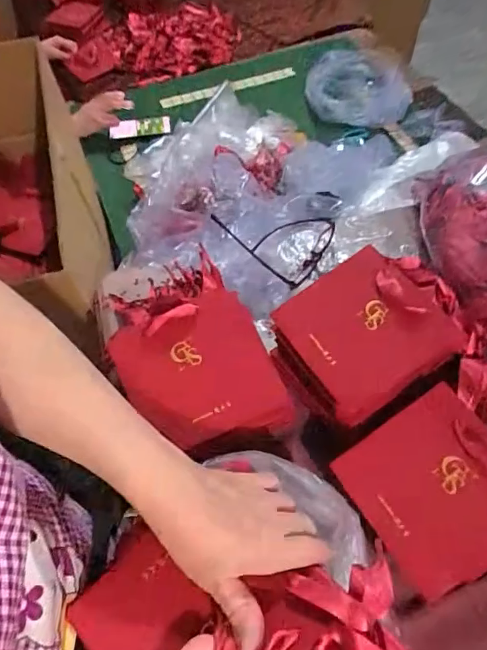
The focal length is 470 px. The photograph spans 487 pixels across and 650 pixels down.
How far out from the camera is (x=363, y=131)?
3.887ft

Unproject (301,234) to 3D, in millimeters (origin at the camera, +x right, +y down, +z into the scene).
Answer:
(83, -130, 683)

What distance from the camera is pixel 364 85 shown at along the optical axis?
120.6 cm

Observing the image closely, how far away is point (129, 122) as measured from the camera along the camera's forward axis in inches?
48.71

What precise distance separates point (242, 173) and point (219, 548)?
2.182 ft

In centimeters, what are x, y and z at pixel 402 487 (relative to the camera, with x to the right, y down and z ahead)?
(14.8, 15.2, 44.4)

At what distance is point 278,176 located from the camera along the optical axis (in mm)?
1049

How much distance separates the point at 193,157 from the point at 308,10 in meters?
0.97

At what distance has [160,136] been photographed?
4.020 feet

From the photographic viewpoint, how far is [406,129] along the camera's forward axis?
1169mm

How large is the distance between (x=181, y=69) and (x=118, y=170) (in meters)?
0.47

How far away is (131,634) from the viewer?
0.32 meters

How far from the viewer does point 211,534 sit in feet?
1.05

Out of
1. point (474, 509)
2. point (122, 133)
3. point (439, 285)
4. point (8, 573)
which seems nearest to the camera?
point (8, 573)

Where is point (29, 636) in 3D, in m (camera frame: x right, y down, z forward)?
(-0.120, 0.174, 0.266)

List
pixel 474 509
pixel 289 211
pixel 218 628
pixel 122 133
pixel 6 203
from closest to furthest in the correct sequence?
pixel 218 628, pixel 474 509, pixel 289 211, pixel 6 203, pixel 122 133

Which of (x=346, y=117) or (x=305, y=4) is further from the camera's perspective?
(x=305, y=4)

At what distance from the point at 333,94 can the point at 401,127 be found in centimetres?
20.2

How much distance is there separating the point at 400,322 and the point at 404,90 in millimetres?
919

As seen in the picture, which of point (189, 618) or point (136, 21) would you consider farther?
point (136, 21)

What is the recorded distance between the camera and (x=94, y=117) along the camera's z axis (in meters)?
1.17

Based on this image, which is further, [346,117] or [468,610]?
[346,117]

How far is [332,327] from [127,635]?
320mm
